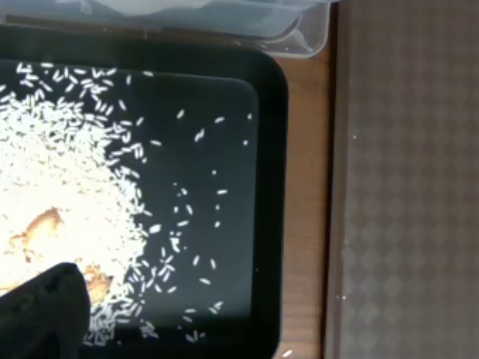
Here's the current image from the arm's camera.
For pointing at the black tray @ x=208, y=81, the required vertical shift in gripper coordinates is down.
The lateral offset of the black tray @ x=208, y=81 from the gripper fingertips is 0.051 metres left.
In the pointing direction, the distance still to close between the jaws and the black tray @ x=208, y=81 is 0.214 metres.
